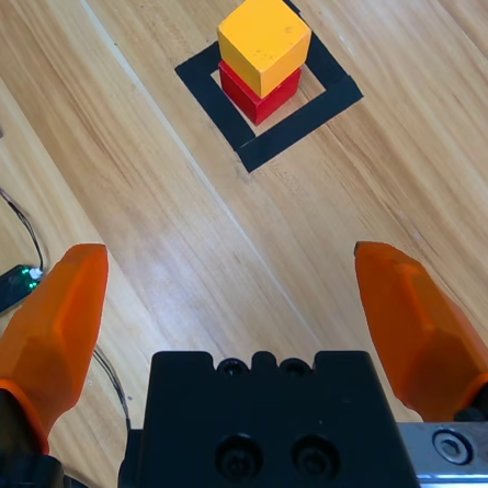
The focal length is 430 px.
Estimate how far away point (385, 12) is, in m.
0.321
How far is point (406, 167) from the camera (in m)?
0.309
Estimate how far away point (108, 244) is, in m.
0.325
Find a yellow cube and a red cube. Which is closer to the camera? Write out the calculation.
Yellow cube: pixel (264, 38), depth ~ 24.6 cm
Red cube: pixel (257, 109), depth ~ 29.2 cm
Depths: 24.6 < 29.2
Closer to the camera: yellow cube
